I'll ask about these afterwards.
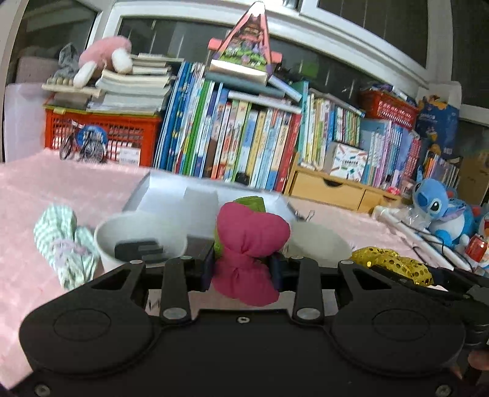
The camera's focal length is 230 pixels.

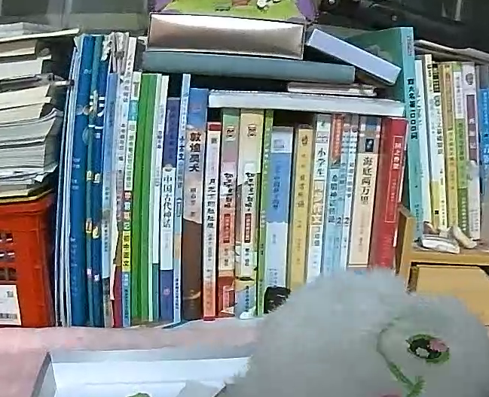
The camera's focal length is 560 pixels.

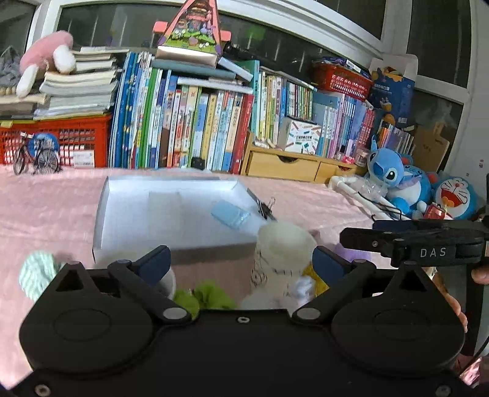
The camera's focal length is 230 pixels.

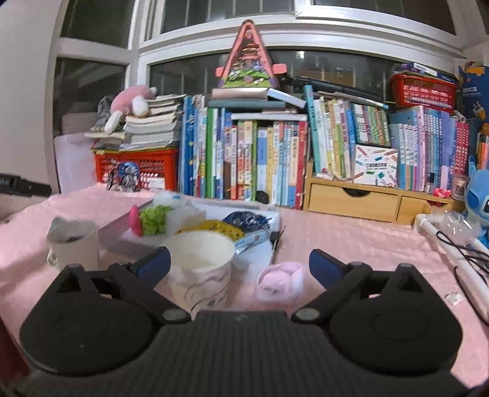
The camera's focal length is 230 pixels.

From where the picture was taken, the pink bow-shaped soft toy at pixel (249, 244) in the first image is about twelve centimetres away.
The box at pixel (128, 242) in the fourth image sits thirty-two centimetres from the camera.
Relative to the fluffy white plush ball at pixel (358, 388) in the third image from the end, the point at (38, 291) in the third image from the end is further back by forty-one centimetres.
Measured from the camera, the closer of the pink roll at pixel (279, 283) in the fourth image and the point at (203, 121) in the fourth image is the pink roll at pixel (279, 283) in the fourth image.
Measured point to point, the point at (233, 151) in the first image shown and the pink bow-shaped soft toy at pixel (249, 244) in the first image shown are fifty-one centimetres apart.
